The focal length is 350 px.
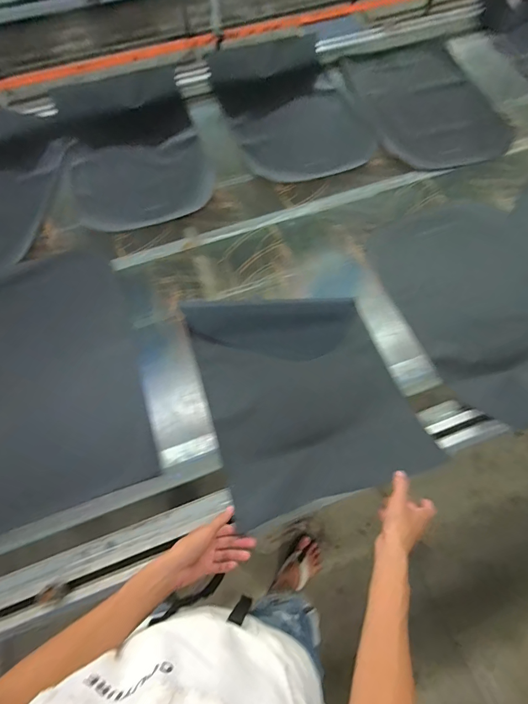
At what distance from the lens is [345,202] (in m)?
0.998

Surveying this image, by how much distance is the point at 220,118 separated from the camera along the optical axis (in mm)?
1187

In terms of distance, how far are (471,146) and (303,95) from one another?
2.017 feet

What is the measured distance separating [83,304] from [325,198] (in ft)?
2.407

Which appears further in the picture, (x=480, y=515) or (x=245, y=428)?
(x=480, y=515)

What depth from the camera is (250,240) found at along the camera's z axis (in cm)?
96.5

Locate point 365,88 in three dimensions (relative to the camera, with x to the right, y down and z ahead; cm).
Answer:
(37.7, -98.2, 129.8)

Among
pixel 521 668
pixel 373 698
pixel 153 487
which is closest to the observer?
pixel 373 698

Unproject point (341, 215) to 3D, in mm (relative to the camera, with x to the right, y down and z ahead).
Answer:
(217, -383, 981)

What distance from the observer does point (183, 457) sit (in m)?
0.733

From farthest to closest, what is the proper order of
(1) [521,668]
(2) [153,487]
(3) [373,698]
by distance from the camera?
(1) [521,668] → (2) [153,487] → (3) [373,698]

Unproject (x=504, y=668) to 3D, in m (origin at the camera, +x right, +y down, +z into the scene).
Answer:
(0.815, 1.072, 1.182)

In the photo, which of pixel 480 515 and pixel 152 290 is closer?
pixel 152 290

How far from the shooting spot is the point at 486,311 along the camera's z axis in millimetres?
880

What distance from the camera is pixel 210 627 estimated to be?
458 millimetres

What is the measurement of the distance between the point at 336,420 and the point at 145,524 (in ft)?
1.434

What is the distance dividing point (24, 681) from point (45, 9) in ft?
9.163

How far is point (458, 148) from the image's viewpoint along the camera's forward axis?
119.7 cm

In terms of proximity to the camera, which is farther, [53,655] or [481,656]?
[481,656]

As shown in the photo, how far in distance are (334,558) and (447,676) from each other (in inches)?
20.39

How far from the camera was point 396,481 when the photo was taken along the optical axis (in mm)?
577

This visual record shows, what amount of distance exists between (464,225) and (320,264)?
0.436 m

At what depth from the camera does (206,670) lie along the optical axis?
1.180ft
